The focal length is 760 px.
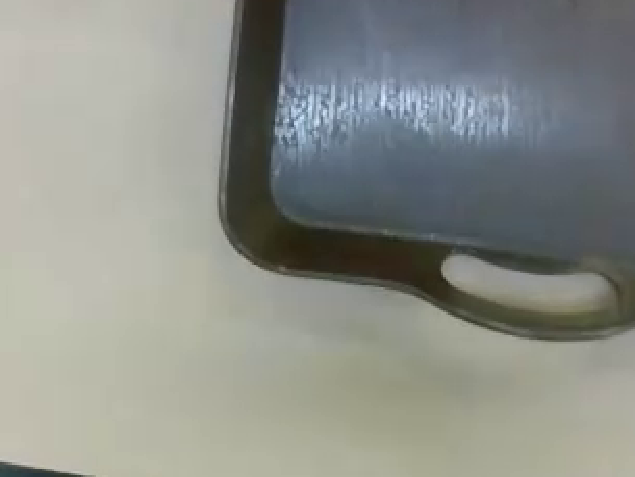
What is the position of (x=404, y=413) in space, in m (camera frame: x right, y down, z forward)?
(0.043, 0.085, 0.362)

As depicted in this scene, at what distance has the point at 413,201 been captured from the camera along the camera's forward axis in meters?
0.346

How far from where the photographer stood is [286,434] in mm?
367

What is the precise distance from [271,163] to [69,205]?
101 mm

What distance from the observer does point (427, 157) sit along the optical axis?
343mm

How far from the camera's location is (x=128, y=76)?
34.6 centimetres

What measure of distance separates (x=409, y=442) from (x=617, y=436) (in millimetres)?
109

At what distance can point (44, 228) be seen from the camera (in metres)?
0.357

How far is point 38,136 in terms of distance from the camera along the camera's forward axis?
351 mm

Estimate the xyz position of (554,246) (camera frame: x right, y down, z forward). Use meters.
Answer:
(0.112, 0.002, 0.346)

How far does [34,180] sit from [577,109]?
0.261 metres

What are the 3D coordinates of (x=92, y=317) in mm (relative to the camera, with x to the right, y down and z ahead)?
(-112, 38, 362)

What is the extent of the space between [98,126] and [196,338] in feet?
0.372

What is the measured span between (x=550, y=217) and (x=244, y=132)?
0.146m

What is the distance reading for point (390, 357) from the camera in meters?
0.359

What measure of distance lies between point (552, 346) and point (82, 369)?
9.26 inches

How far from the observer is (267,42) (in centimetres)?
32.9

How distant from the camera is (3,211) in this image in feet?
1.171
